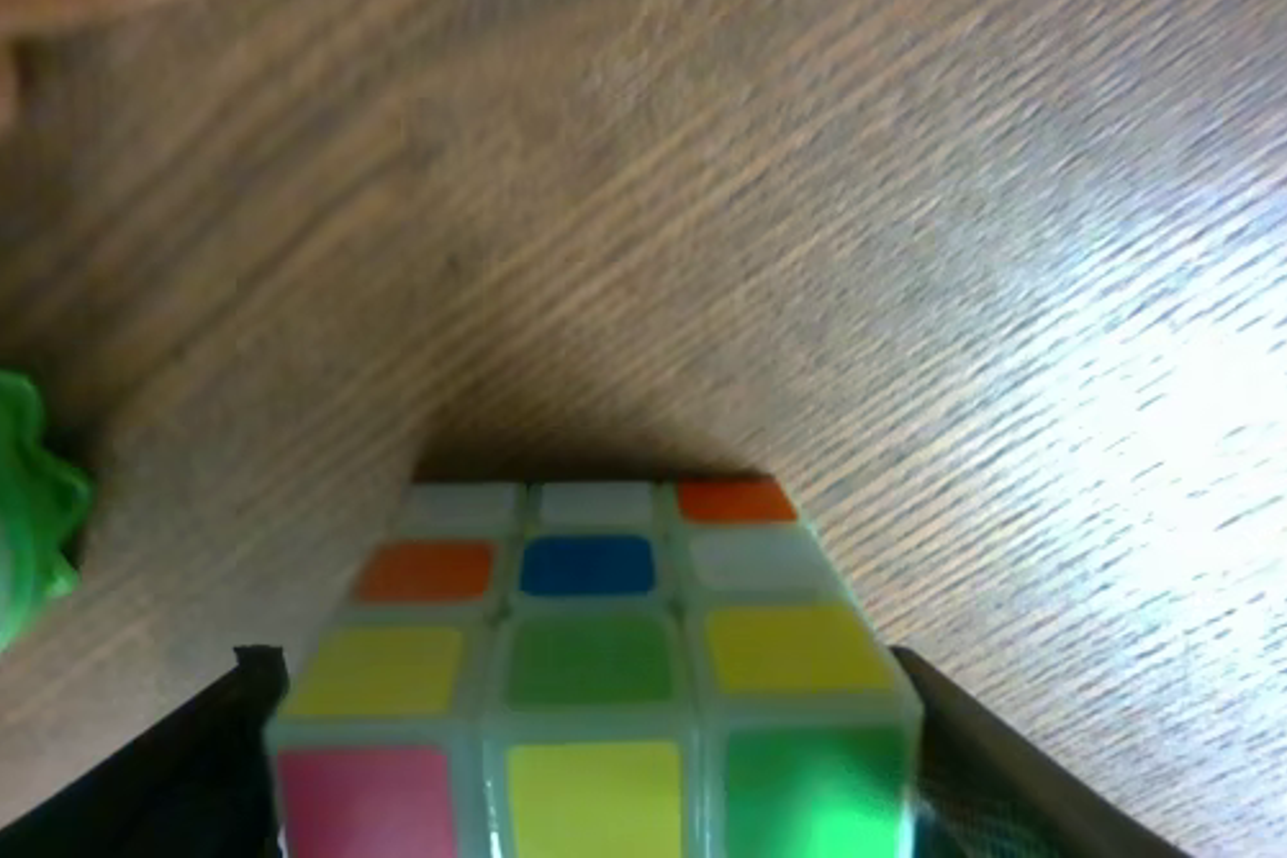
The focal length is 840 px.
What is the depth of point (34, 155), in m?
0.114
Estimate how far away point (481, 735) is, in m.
0.068
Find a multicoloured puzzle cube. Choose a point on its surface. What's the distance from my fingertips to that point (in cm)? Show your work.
Where the fingertips would meet: pixel (555, 698), depth ≈ 9.5 cm
Multicoloured puzzle cube: pixel (602, 682), depth ≈ 7.3 cm
Ahead = object depth - fingertip depth = 7.3 - 9.5 = -2.2 cm
Right of the fingertips ≈ 0.4 cm
Down from the fingertips ≈ -0.9 cm
Total distance = √(ahead² + right² + down²) = √((-2.2)² + 0.4² + (-0.9)²) = 2.4 cm
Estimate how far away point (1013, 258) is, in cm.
11.3
